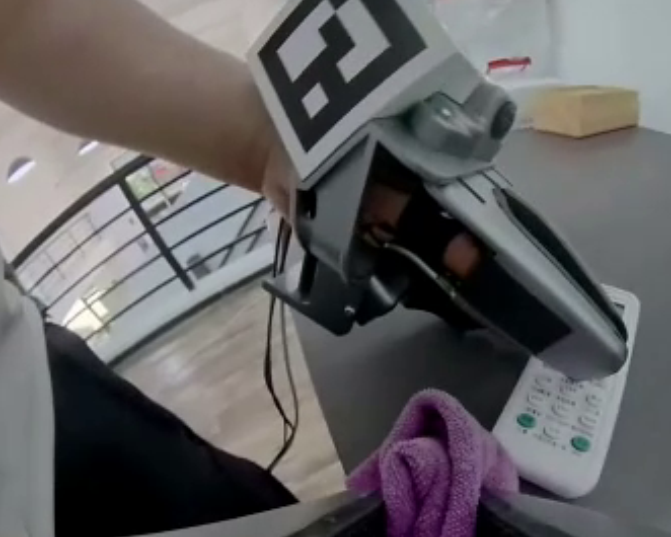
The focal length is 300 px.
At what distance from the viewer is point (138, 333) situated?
8.092 feet

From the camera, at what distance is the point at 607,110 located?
17.20 inches

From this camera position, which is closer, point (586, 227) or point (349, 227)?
point (349, 227)

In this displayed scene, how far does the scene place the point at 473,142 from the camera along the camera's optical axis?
0.383 ft

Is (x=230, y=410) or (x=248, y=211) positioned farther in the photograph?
(x=248, y=211)

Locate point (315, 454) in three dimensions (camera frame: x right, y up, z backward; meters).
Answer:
(-0.109, -0.693, -1.043)

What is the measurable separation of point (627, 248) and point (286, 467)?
4.097 feet

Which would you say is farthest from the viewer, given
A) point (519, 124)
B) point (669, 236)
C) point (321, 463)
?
point (321, 463)

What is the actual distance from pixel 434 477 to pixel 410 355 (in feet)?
0.37

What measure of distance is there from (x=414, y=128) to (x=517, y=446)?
5.46 inches

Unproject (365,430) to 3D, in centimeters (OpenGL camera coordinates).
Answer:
(1.4, -8.9, -15.4)

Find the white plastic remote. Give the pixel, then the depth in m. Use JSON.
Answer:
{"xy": [572, 416], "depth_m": 0.102}

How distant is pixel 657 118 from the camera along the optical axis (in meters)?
0.41

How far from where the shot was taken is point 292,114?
0.388ft

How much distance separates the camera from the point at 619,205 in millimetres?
244

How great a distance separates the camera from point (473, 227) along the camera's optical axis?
95 millimetres

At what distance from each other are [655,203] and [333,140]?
0.36m

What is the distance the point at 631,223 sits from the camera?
8.35 inches
